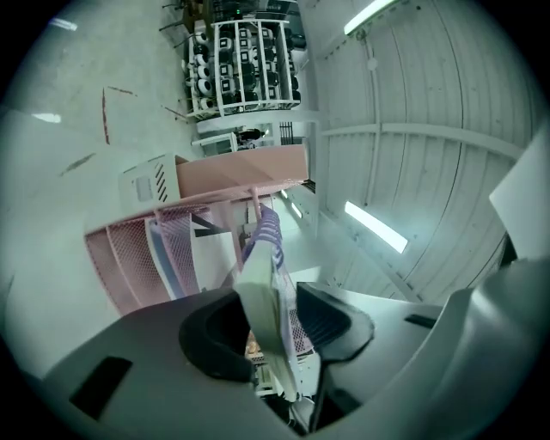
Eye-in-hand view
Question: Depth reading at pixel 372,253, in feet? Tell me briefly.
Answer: Estimated at 6.5 ft.

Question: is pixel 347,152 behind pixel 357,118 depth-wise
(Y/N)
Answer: Y.

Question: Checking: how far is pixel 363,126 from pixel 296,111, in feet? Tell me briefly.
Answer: Somewhere around 5.0 ft.

